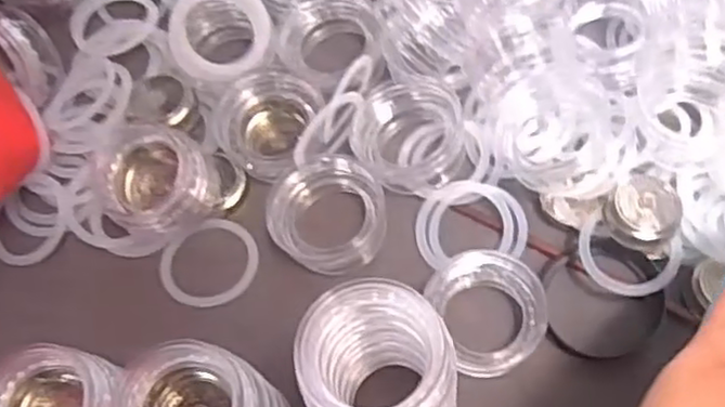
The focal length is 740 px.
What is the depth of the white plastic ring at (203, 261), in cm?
45.9
